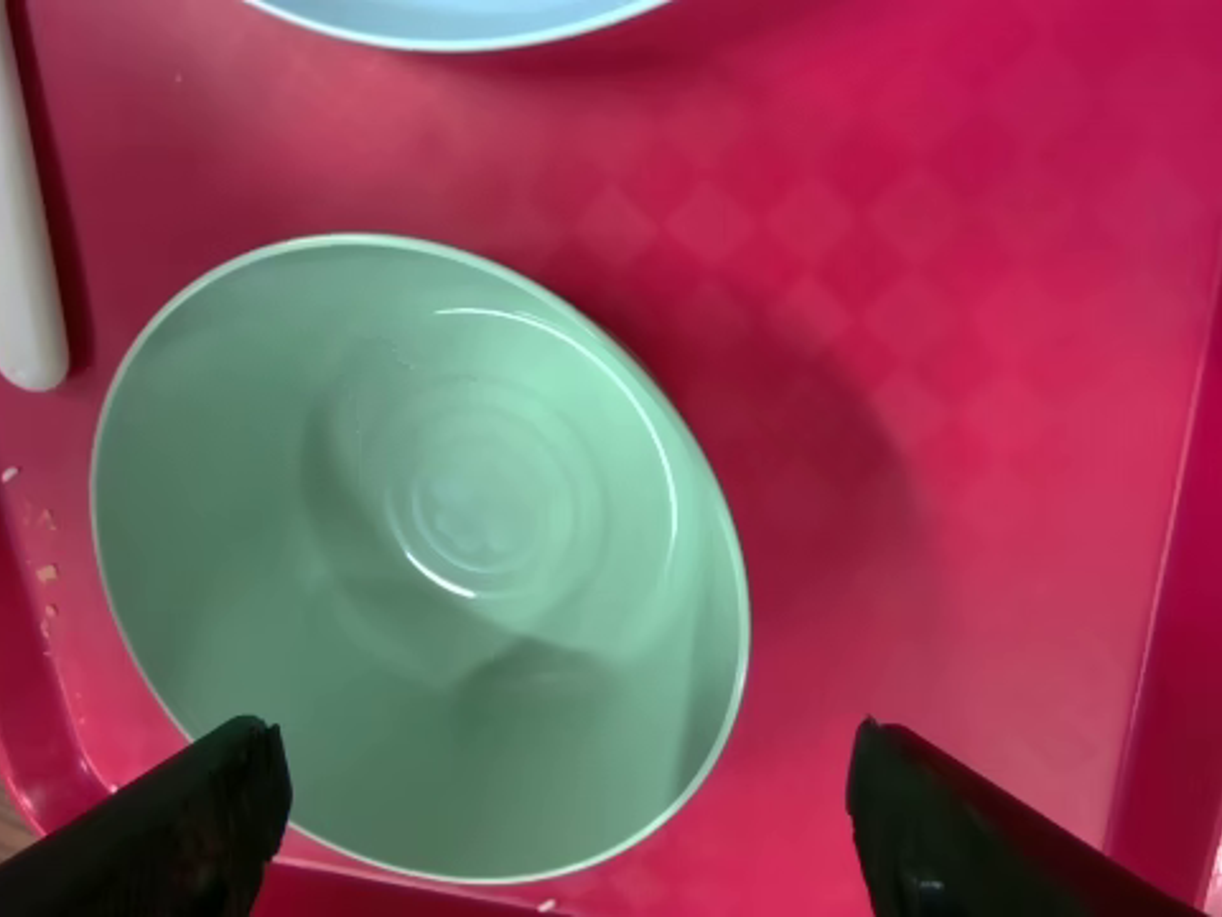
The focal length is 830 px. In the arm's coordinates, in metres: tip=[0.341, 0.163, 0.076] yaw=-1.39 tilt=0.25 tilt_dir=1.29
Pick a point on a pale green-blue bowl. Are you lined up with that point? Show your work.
Pale green-blue bowl: pixel (421, 551)
Spot straight below the gripper: (658, 505)
Offset right in the picture ≈ -0.054 m
Offset up in the picture ≈ -0.018 m
Picture right, in the arm's axes = (cos(yaw), sin(yaw)) = (cos(-1.39), sin(-1.39)) = (0.180, -0.984)
Picture up, in the arm's axes = (-sin(yaw), cos(yaw)) = (0.984, 0.180)
Move = offset right · picture right + offset up · picture up = -0.054 · (0.180, -0.984) + (-0.018) · (0.984, 0.180) = (-0.027, 0.050) m
Goal = tip + move = (0.341, 0.163) + (-0.027, 0.050) = (0.314, 0.213) m
Length of the move = √((-0.027)² + 0.050²) = 0.057 m
Lined up (within 0.02 m)? 0.057 ≥ 0.02, so no
